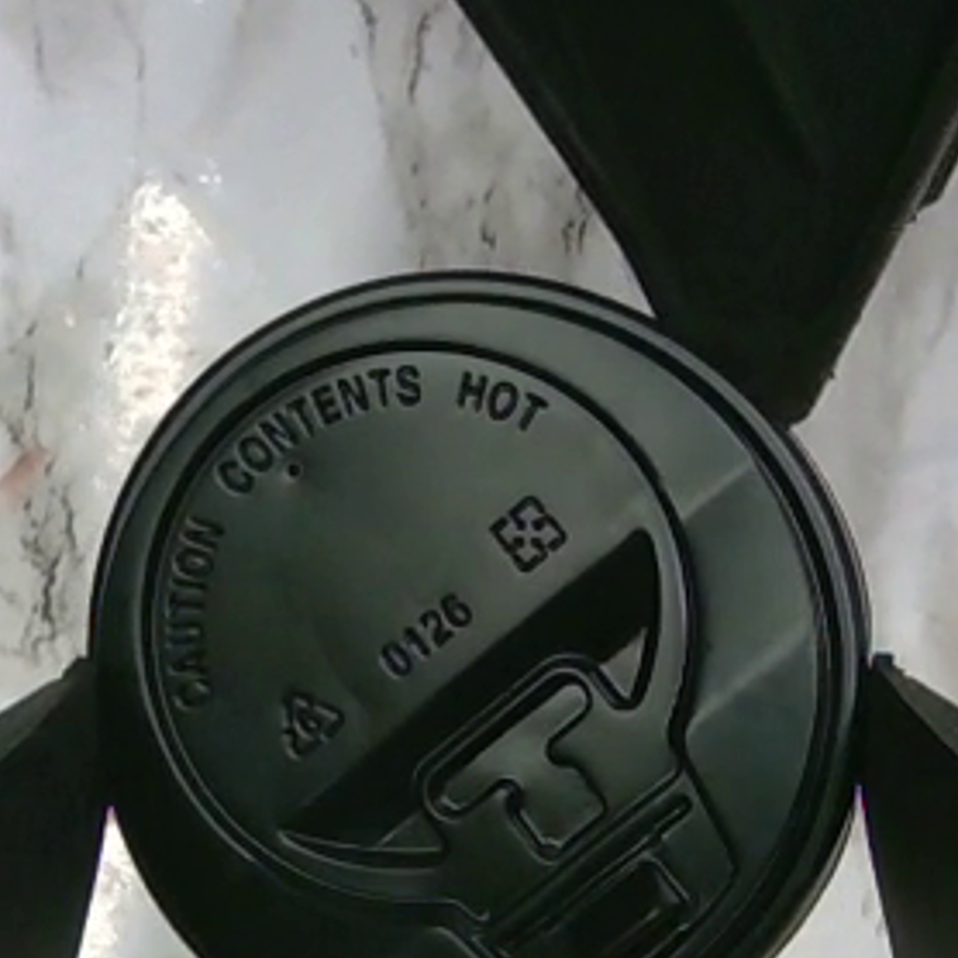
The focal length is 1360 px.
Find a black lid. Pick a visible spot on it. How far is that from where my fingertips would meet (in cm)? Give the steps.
Where the fingertips would meet: at (484, 717), depth ≈ 14.9 cm
Black lid: at (480, 615), depth ≈ 14.0 cm
Forward = object depth - fingertip depth = 14.0 - 14.9 = -0.9 cm
Right of the fingertips ≈ 0.0 cm
Down from the fingertips ≈ -1.2 cm
Straight-line distance = sqrt(forward^2 + right^2 + down^2) = sqrt((-0.9)^2 + 0.0^2 + (-1.2)^2) = 1.5 cm
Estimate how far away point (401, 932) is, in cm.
13.8
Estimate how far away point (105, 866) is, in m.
0.261
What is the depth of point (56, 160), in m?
0.265
